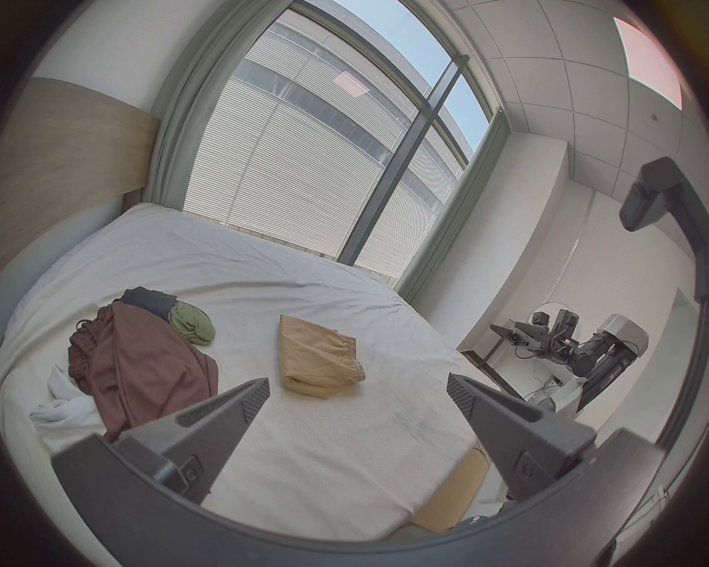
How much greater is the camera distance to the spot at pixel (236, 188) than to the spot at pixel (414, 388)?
about 0.4 meters
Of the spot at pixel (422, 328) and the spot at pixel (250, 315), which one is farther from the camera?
the spot at pixel (422, 328)
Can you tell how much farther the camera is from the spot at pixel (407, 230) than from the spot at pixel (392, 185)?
about 0.4 meters
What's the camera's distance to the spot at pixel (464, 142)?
about 1.7 meters
